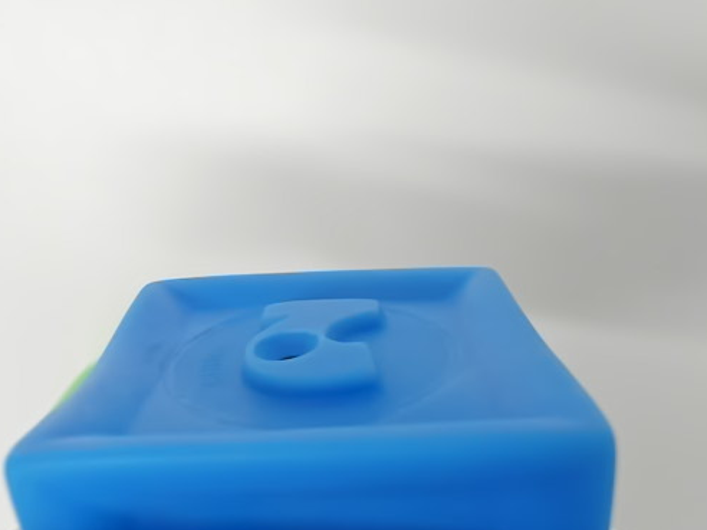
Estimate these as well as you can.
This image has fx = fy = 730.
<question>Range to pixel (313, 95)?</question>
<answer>Roughly 26.5 cm</answer>
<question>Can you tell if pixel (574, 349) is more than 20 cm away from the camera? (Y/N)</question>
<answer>Y</answer>
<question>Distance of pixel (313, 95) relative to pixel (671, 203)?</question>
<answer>Roughly 13.9 cm</answer>
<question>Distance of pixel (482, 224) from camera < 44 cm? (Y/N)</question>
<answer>Y</answer>
